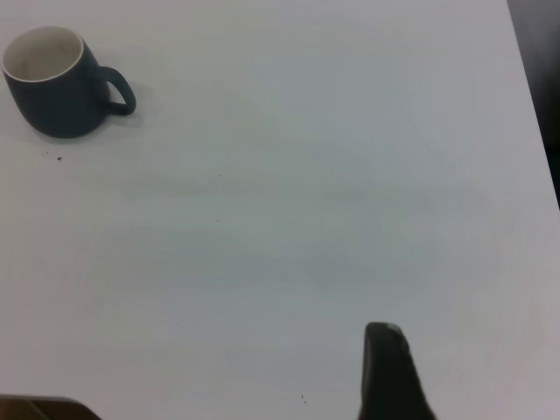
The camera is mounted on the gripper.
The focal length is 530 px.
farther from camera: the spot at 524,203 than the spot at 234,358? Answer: Yes
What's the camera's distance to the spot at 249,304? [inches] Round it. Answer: About 19 inches
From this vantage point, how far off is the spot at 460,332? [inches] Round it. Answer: About 19 inches
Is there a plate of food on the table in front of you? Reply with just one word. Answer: No
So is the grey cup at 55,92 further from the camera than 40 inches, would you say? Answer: No
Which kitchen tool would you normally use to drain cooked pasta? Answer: A colander
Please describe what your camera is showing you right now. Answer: I'm looking down at a pale, mostly bare tabletop with a dark mug near one corner. A dark, rounded shape that is probably part of my gripper pokes in at the bottom edge. There are a few tiny dark specks on the surface, and darker areas are visible beyond the table's edges.
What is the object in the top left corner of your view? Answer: A dark mug
